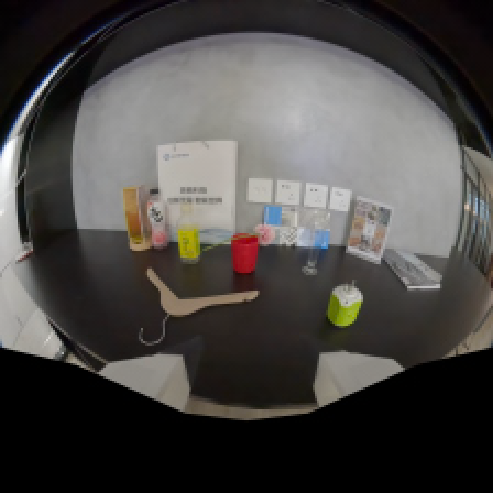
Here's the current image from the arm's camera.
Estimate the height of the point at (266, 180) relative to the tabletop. 9 in
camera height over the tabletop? 11 in
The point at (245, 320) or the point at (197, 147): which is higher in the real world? the point at (197, 147)
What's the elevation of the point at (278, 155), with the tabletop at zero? 12 in
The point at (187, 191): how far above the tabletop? 7 in
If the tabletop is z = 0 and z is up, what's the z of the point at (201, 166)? 11 in
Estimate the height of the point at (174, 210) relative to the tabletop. 5 in
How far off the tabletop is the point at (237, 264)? 1 in
